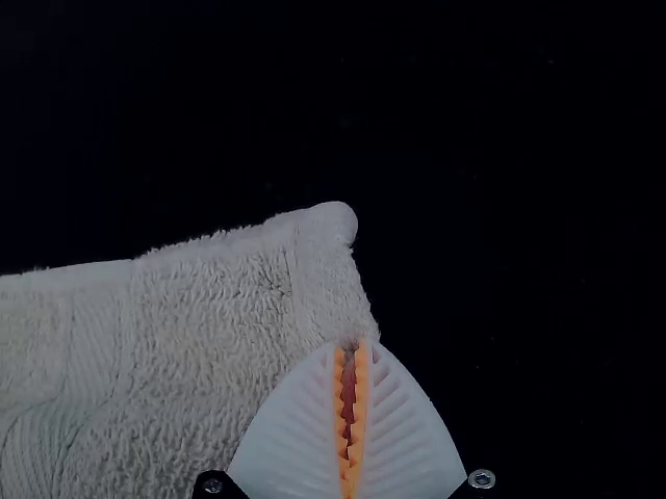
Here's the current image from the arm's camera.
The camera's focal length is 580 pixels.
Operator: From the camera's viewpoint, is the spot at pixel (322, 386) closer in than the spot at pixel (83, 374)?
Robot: Yes.
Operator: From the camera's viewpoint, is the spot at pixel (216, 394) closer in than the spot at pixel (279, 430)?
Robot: No.
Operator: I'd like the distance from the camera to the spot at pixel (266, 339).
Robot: 13.9 centimetres.
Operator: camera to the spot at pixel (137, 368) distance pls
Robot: 13.8 centimetres.
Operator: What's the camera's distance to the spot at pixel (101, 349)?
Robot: 14.0 centimetres.
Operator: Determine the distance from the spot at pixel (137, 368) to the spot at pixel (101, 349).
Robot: 1.3 centimetres.
